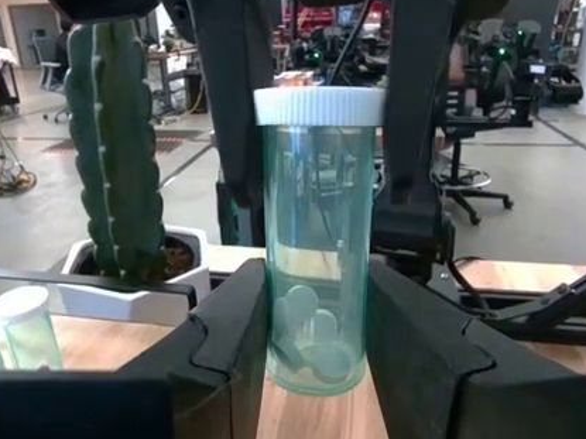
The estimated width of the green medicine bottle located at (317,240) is 2.1 cm.
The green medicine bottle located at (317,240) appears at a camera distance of 9.0 cm.
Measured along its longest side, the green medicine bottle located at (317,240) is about 6.2 cm.
